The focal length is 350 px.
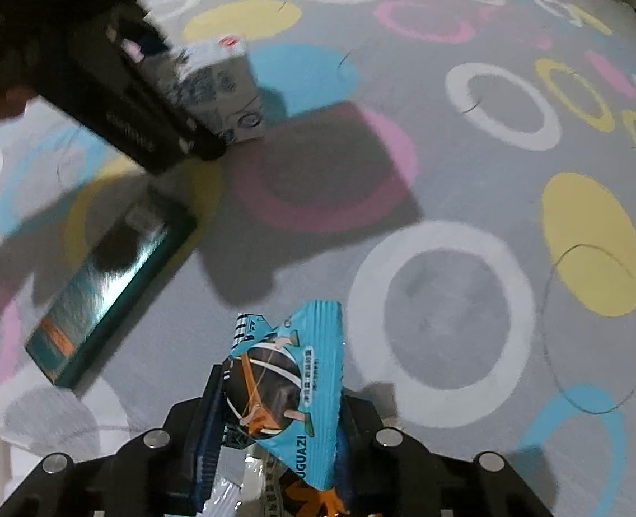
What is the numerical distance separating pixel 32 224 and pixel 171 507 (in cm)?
22.2

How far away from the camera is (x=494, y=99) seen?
225 millimetres

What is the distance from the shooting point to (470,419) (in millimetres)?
138

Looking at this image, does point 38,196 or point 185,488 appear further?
point 38,196

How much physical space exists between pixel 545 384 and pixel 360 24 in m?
0.31

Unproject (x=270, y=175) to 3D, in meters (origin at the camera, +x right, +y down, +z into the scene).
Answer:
(-0.026, -0.047, 0.190)

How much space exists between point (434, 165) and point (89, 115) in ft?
0.59

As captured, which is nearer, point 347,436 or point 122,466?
point 122,466

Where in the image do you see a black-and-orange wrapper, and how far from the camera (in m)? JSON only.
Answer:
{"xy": [319, 513], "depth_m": 0.109}

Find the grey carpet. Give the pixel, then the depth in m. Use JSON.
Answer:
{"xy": [442, 316], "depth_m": 0.159}

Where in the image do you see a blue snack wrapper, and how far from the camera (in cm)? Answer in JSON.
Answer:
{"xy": [286, 389], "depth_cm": 8.5}

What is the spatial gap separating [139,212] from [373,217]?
0.12 meters

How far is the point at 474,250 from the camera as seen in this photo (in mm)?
173

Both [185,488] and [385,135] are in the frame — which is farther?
[385,135]

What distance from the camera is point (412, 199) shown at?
0.18m

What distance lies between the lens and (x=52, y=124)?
219mm

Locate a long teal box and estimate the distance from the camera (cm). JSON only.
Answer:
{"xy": [112, 289], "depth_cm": 14.5}

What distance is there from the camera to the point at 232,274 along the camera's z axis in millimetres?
166

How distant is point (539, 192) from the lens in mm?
190

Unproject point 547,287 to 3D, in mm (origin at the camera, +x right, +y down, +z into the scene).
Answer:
(132, 13, 164)

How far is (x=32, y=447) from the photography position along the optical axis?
119mm
